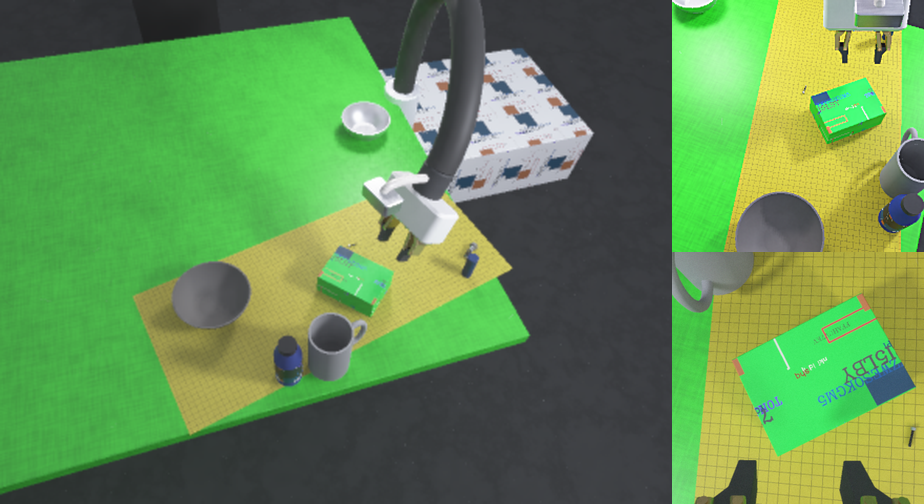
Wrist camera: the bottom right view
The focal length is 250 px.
Calculate the distance from the bolt at (912, 436) to the box at (822, 374).
Options: 7.4 centimeters | 21.8 centimeters | 15.2 centimeters | 10.6 centimeters

10.6 centimeters

Calculate the distance from the surface at (896, 260) to the surface at (772, 427).
Options: 20.0 centimeters | 40.2 centimeters

20.0 centimeters

Calculate the distance from the surface at (831, 476) to the surface at (707, 375).
Options: 15.3 centimeters | 7.3 centimeters | 68.1 centimeters | 32.3 centimeters

15.3 centimeters

Calculate the distance from the surface at (842, 326) to the surface at (803, 404).
Options: 19.3 centimeters | 6.7 centimeters | 11.4 centimeters

6.7 centimeters

Checking: how far is the bolt at (912, 436) from my camera right now?
Options: 10.8 centimeters | 22.8 centimeters

22.8 centimeters

